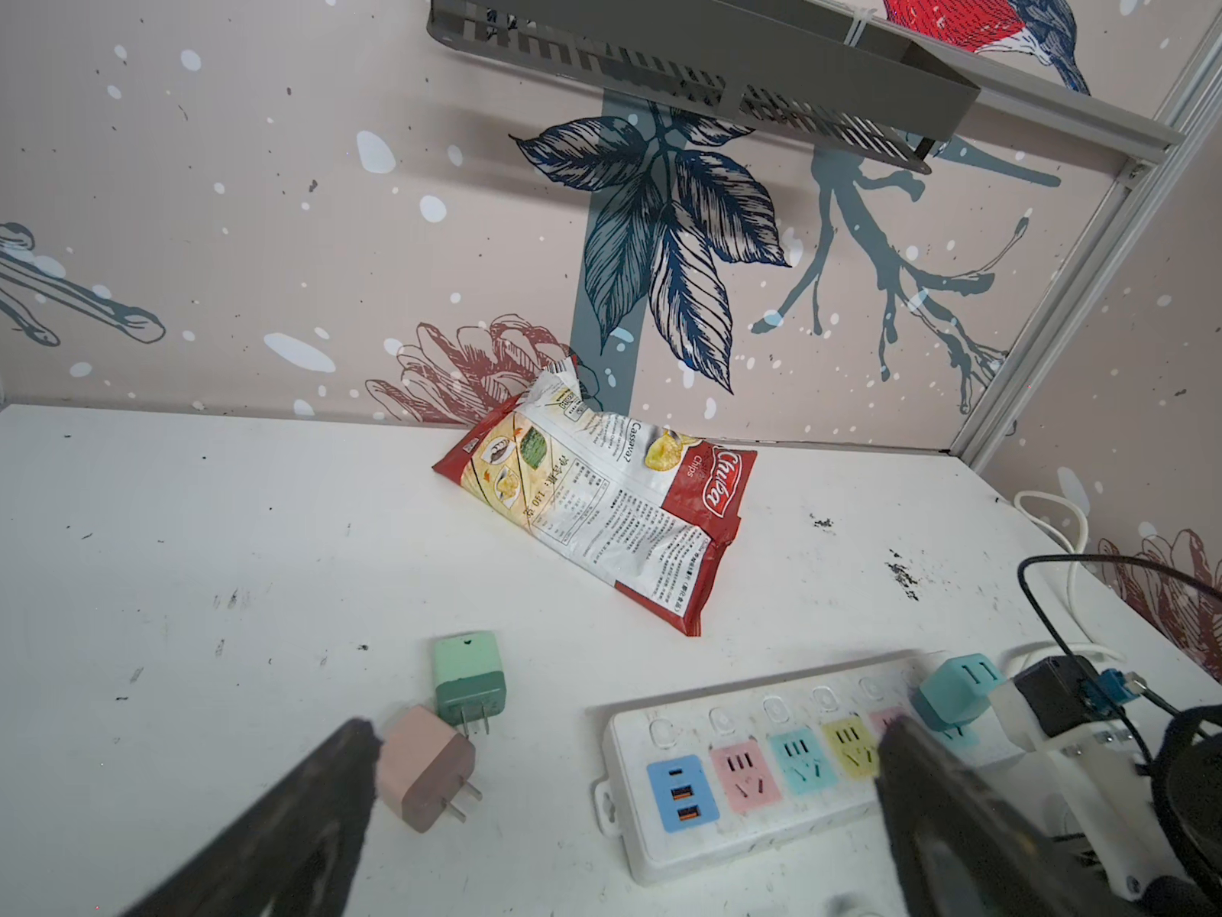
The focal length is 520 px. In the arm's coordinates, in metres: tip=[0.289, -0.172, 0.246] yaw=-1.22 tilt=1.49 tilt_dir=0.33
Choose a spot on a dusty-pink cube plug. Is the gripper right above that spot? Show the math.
Dusty-pink cube plug: pixel (422, 766)
Spot straight below the gripper: below the picture
Offset right in the picture ≈ -0.061 m
Offset up in the picture ≈ 0.099 m
Picture right, in the arm's axes = (cos(yaw), sin(yaw)) = (cos(-1.22), sin(-1.22)) = (0.344, -0.939)
Picture up, in the arm's axes = (-sin(yaw), cos(yaw)) = (0.939, 0.344)
Move = offset right × picture right + offset up × picture up = -0.061 × (0.344, -0.939) + 0.099 × (0.939, 0.344) = (0.072, 0.091) m
Goal = tip + move = (0.289, -0.172) + (0.072, 0.091) = (0.361, -0.081) m
Distance to move = √(0.072² + 0.091²) = 0.116 m
Lined up (within 0.02 m)? 0.116 ≥ 0.02, so no
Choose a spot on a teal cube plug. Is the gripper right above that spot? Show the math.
Teal cube plug: pixel (955, 694)
Spot straight below the gripper: below the picture
Offset right in the picture ≈ 0.266 m
Offset up in the picture ≈ 0.155 m
Picture right, in the arm's axes = (cos(yaw), sin(yaw)) = (cos(-1.22), sin(-1.22)) = (0.344, -0.939)
Picture up, in the arm's axes = (-sin(yaw), cos(yaw)) = (0.939, 0.344)
Move = offset right × picture right + offset up × picture up = 0.266 × (0.344, -0.939) + 0.155 × (0.939, 0.344) = (0.237, -0.196) m
Goal = tip + move = (0.289, -0.172) + (0.237, -0.196) = (0.526, -0.368) m
Distance to move = √(0.237² + (-0.196)²) = 0.308 m
Lined up (within 0.02 m)? 0.308 ≥ 0.02, so no
